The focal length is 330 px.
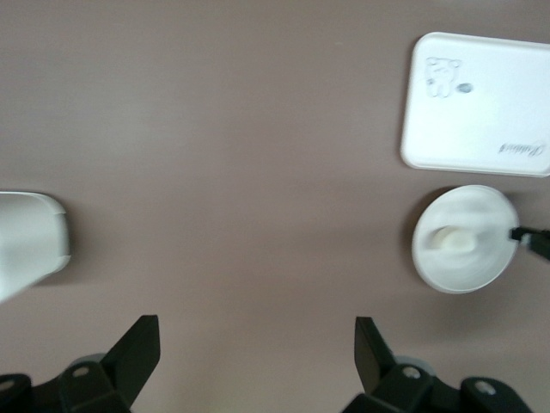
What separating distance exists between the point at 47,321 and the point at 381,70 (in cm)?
70.7

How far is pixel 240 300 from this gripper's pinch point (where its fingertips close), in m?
0.446

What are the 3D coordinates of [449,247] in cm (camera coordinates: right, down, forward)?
(30.5, 6.6, 58.6)

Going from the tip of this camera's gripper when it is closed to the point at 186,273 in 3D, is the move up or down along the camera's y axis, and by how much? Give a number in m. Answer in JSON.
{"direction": "down", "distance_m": 0.047}

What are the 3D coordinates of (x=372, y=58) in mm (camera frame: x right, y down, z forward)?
(156, -249, 546)

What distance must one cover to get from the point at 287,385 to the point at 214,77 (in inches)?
22.39

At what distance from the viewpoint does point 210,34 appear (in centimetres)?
51.4

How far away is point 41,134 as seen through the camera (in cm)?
51.3

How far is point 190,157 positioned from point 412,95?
1.268 ft

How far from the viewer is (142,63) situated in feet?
1.674

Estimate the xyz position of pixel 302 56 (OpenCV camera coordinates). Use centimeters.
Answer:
(4.1, -24.7, 53.4)

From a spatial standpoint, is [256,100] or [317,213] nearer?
[256,100]

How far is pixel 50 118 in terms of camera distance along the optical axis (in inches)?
20.08

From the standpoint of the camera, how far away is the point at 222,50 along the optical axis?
52.0cm

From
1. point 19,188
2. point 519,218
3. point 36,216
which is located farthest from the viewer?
point 519,218

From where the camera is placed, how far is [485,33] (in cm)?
55.8

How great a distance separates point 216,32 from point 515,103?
527mm

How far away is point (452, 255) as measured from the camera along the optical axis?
620 millimetres

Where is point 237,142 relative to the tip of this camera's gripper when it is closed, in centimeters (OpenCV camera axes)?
(-5.5, -17.3, 38.2)

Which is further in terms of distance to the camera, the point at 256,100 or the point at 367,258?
the point at 367,258

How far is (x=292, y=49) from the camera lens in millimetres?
530

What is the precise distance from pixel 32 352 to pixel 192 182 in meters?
0.407

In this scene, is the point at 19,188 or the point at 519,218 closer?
the point at 19,188

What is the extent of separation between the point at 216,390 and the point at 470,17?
2.601ft

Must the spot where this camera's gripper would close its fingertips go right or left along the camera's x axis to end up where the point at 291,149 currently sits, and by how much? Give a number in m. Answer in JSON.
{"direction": "right", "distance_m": 0.034}

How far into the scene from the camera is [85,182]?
53.2 centimetres

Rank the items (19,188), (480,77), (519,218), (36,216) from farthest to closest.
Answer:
1. (519,218)
2. (480,77)
3. (19,188)
4. (36,216)
